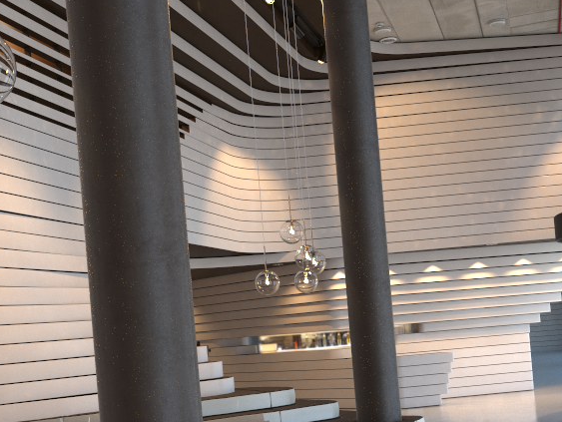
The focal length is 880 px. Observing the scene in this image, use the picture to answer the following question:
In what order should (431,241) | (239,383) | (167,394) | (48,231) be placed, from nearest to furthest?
(167,394) < (48,231) < (431,241) < (239,383)

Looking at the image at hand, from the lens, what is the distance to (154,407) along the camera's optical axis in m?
3.00

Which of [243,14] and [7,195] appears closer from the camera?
[7,195]

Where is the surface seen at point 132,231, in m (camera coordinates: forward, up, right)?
(3.08, -0.07, -0.52)

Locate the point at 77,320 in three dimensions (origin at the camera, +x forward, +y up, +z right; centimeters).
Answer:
(886, -111, -207)

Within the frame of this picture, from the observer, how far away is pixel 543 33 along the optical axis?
15.4 meters

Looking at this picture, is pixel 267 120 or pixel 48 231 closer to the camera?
pixel 48 231

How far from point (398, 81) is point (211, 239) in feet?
14.8

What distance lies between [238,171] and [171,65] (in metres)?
11.7

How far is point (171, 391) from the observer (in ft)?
9.97

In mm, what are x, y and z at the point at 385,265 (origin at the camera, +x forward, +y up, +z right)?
(7368, -462, 875)

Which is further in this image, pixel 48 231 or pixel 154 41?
pixel 48 231

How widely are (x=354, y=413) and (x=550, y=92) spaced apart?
26.7 feet

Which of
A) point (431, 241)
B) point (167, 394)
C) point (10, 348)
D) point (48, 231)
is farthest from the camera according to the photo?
point (431, 241)

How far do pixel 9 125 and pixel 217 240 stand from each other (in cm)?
549

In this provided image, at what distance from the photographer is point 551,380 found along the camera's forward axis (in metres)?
18.2

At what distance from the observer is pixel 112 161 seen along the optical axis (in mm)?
3120

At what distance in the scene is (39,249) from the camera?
348 inches

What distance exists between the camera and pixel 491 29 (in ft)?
49.0

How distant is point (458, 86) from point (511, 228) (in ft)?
8.53

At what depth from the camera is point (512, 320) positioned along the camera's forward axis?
1647cm

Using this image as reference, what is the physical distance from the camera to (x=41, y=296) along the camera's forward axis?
857 centimetres

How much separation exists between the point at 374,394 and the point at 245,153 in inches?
337
